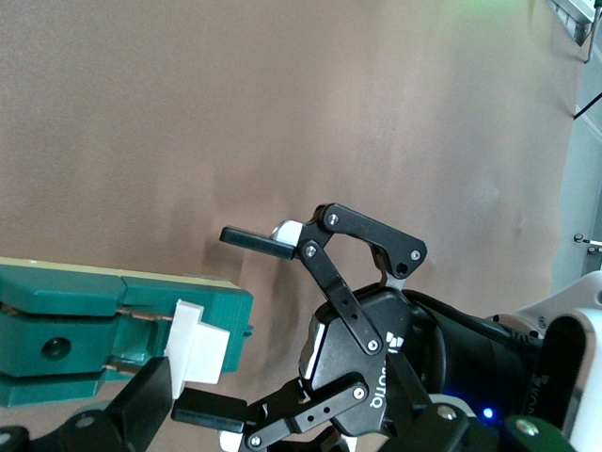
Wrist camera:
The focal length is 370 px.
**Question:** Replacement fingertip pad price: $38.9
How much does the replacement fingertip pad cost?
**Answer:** $38.9

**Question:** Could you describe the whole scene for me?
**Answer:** A black robotic gripper with jointed fingers reaches in from the lower right over a plain brownish surface. On the left is a green object with a white blocky part, and a small blue light glows near the base of the gripper. Some metal and pale equipment shows along the right edge.

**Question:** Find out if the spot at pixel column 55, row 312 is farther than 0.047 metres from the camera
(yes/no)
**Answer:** Yes.

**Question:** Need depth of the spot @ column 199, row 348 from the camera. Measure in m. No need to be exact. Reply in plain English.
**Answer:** About 0.15 metres from the camera.

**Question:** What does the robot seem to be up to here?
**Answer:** It seems to be working with the object on the left, with its gripper close to the white part.

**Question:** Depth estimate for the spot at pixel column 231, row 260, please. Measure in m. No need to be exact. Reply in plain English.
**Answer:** 0.21 metres, roughly.

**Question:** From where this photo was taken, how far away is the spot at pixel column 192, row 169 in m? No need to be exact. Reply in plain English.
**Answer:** Maybe 0.19 metres.

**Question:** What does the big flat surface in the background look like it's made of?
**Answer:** It looks like a sheet of paper or a similar smooth covering.

